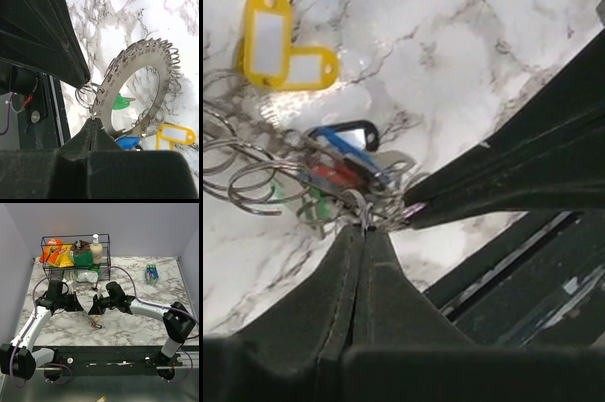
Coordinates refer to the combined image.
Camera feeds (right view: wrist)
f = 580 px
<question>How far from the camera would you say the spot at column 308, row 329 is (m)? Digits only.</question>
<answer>0.082</answer>
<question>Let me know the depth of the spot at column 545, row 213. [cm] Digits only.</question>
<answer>44.4</answer>
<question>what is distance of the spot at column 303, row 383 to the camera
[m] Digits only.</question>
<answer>0.047</answer>
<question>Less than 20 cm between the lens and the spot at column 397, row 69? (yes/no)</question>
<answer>no</answer>
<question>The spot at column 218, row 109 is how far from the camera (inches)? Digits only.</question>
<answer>10.7</answer>
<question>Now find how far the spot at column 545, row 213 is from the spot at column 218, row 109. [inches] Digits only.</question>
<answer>10.5</answer>
